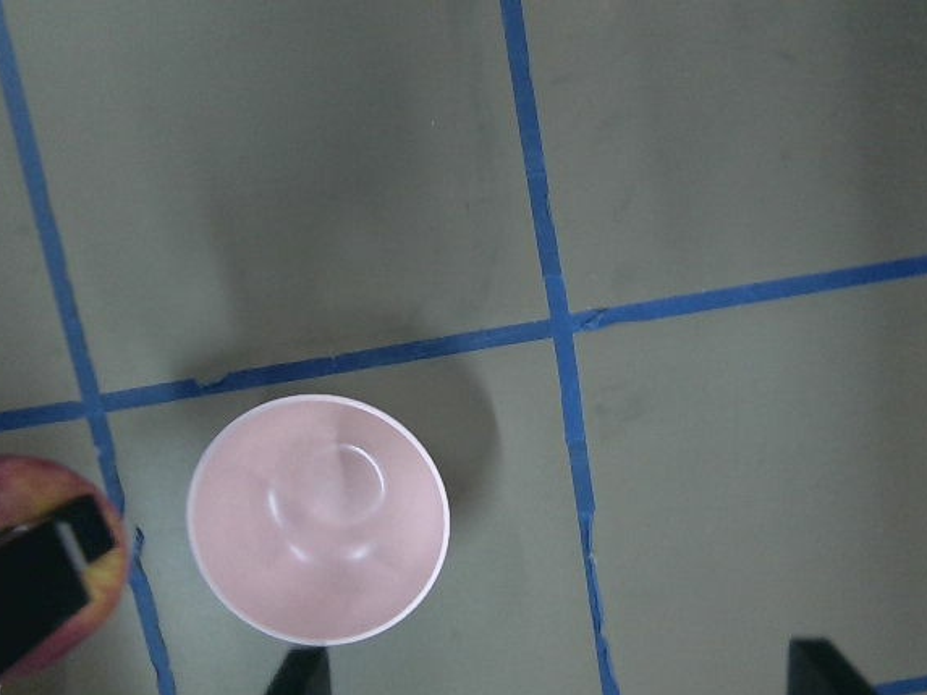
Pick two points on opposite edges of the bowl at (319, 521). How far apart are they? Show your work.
True span ≈ 12.2 cm
Edges: (188, 519), (448, 519)
Span in pixels = 448 - 188 = 260 px
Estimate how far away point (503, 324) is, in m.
0.388
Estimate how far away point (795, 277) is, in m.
0.389
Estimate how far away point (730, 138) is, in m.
0.376
